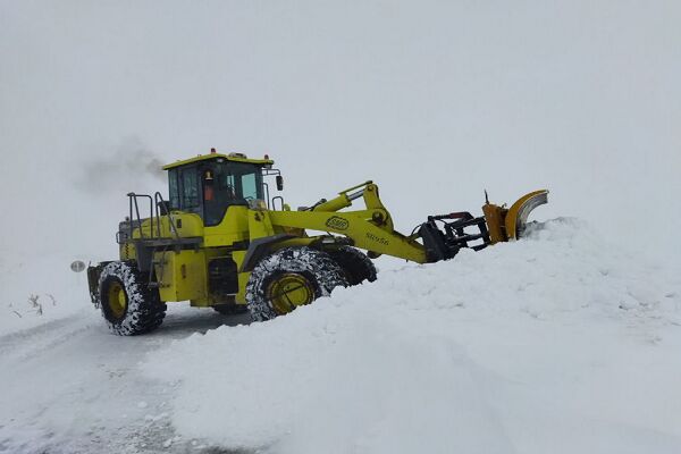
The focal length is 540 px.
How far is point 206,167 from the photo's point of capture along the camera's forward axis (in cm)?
854

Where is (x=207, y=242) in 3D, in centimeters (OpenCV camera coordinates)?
(-211, 24, 849)

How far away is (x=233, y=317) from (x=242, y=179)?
2563mm

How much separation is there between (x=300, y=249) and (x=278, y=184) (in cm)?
232

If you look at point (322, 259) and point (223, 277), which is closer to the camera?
point (322, 259)

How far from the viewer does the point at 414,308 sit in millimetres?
4926

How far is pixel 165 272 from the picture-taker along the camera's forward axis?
836 cm

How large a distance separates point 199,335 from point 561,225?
4.49 m

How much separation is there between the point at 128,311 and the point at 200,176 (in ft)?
7.85

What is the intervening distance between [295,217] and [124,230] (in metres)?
4.15

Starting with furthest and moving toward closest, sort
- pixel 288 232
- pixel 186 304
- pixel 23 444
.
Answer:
pixel 186 304, pixel 288 232, pixel 23 444

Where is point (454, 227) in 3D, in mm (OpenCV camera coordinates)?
(1528, 8, 7184)

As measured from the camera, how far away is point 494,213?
6.89 metres

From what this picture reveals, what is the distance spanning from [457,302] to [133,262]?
20.3 feet

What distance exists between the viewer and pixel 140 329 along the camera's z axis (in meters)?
8.33

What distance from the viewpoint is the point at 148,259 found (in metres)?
8.83

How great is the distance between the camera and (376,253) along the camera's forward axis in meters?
7.94

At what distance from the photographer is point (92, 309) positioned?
12203 millimetres

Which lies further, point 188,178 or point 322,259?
point 188,178

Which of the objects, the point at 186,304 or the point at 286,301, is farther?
the point at 186,304

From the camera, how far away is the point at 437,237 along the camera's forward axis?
7141mm

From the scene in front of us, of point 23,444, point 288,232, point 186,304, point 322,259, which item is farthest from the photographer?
point 186,304

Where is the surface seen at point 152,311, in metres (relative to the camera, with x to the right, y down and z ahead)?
(-2.98, 1.34, 8.50)
